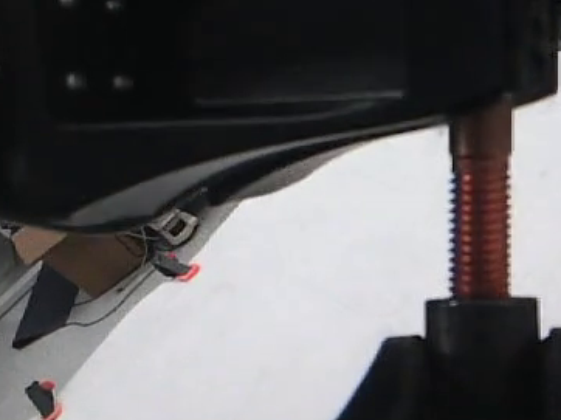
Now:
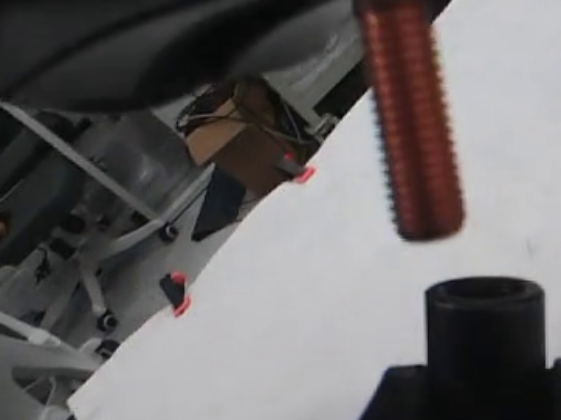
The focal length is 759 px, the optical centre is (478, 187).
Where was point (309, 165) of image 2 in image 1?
[191, 262]
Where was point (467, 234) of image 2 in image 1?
[367, 327]
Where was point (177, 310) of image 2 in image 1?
[46, 419]
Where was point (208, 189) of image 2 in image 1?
[33, 291]
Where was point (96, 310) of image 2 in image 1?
out of view
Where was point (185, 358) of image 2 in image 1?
out of view
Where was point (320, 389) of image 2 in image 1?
out of view
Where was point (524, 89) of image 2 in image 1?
[415, 189]
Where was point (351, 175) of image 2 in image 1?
[240, 273]
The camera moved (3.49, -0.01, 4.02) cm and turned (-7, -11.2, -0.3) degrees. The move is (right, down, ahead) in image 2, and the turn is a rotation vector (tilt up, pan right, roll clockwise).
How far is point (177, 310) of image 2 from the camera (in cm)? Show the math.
Match in image 1: (46, 419)
Lens distortion: small
Without the rotation = (46, 419) rotated by (7, 11.2, 0.3) degrees = (233, 304)
Disparity in x = 233 - 177 = 56 px
Pixels from centre = 233 - 478 = -245 px
Depth = (focal length * move right - pixels from centre * move ahead) / disparity = (759 * 3.49 - (-245) * 4.02) / 56 = (2648.91 - (-984.9)) / 56 = 3633.81 / 56 = 64.9 cm
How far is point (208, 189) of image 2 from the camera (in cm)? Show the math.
Match in image 1: (33, 291)
Lens distortion: too large to triangulate
Estimated depth ~ 317.9 cm
